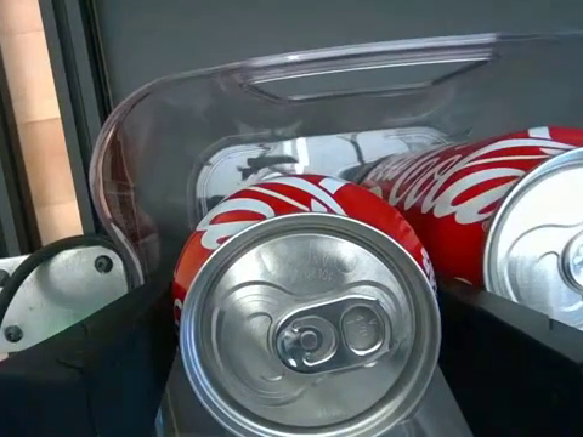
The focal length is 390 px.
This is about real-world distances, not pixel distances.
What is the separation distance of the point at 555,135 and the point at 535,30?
0.131m

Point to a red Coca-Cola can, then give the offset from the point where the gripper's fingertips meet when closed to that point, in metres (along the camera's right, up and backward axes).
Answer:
(304, 308), offset (0.001, 0.002, 0.027)

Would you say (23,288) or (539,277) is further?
(23,288)

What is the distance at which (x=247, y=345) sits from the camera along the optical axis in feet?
0.273

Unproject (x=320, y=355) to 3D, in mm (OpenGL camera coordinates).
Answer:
(6, -29, -84)

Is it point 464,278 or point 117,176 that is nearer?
point 464,278

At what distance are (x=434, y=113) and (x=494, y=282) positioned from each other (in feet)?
0.468

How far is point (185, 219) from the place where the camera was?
210mm

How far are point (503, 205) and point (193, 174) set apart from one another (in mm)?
156

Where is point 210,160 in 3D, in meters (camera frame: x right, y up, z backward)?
(-0.044, 0.031, -0.213)

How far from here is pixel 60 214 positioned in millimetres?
201

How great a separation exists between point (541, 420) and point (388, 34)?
7.58 inches

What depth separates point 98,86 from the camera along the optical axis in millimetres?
198

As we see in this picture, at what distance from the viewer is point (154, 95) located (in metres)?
0.201

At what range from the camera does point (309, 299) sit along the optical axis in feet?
0.273

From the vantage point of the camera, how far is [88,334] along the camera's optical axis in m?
0.067

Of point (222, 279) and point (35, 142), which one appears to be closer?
point (222, 279)

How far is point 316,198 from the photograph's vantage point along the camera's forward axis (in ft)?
0.307

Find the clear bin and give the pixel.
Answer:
[357,84]
